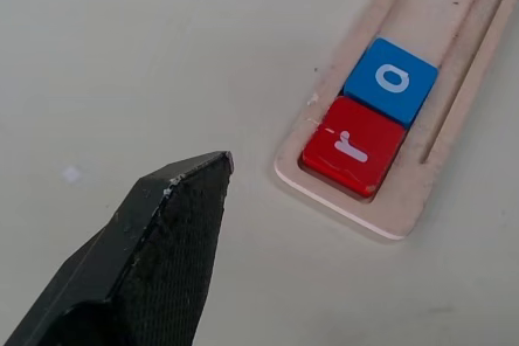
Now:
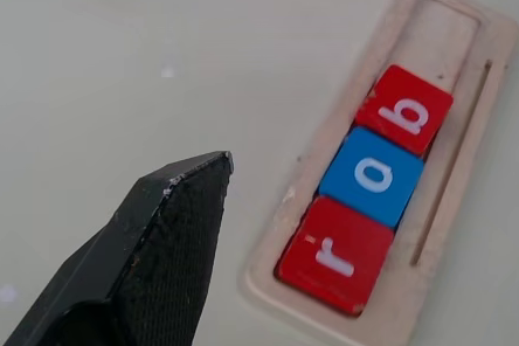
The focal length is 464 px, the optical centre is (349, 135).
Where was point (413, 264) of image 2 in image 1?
[421, 161]
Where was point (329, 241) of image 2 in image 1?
[346, 133]
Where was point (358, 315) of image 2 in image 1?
[370, 197]
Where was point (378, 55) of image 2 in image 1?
out of view
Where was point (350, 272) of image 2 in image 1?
[364, 159]
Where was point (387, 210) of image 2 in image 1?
[402, 110]
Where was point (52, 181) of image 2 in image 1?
[107, 81]
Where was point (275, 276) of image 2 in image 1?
[299, 162]
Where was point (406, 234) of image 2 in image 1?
[416, 135]
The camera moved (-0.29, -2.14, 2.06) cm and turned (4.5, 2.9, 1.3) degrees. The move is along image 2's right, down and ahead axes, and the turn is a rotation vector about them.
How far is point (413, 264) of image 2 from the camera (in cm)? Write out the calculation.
Same point in image 1: (421, 161)
Lens distortion: small
Corrected for the turn = (421, 161) rotated by (-4.5, -2.9, -1.3) degrees = (399, 196)
Parallax in y = 196 - 264 = -68 px
Pixels from centre = 196 - 135 = 61 px
Depth = (focal length * move down - pixels from centre * move ahead) / parallax = (464 * (-2.14) - 61 * 2.06) / (-68) = (-992.96 - 125.66) / (-68) = -1118.62 / (-68) = 16.5 cm
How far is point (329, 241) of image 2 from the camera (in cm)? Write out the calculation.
Same point in image 1: (346, 133)
Lens distortion: small
Corrected for the turn = (346, 133) rotated by (-4.5, -2.9, -1.3) degrees = (323, 170)
Parallax in y = 170 - 241 = -71 px
Pixels from centre = 170 - 135 = 35 px
Depth = (focal length * move down - pixels from centre * move ahead) / parallax = (464 * (-2.14) - 35 * 2.06) / (-71) = (-992.96 - 72.1) / (-71) = -1065.06 / (-71) = 15.0 cm
